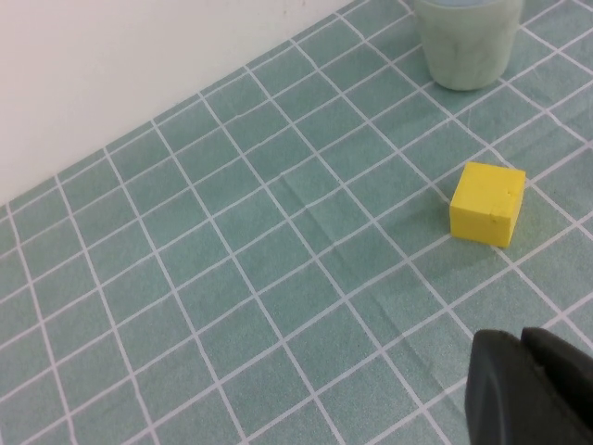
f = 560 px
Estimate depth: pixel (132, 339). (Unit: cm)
39.8
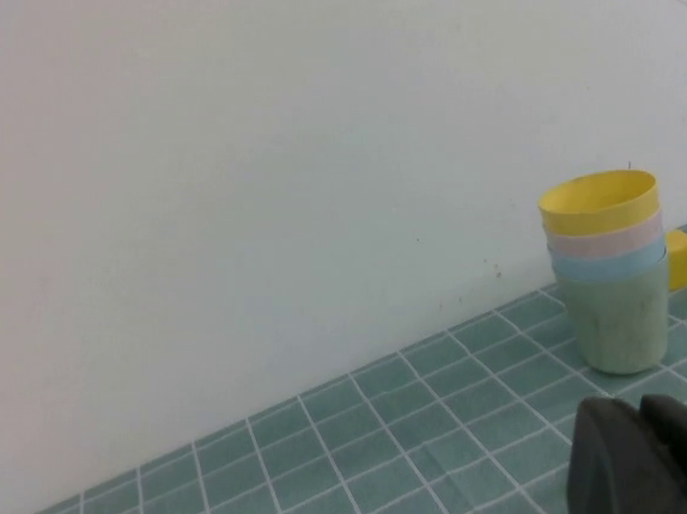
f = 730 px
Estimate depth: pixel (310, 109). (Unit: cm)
58.7
